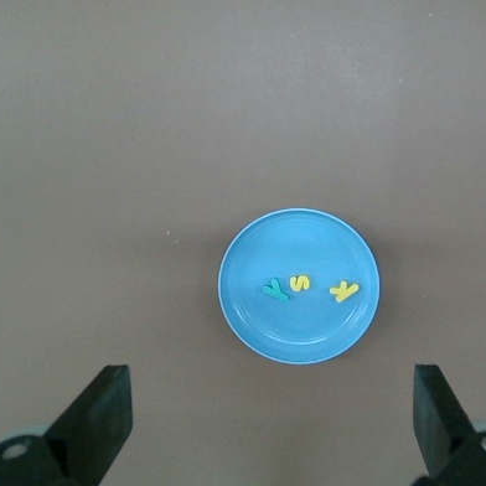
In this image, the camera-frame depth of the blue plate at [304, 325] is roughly 61.4 centimetres.
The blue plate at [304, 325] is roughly 19.8 centimetres across.
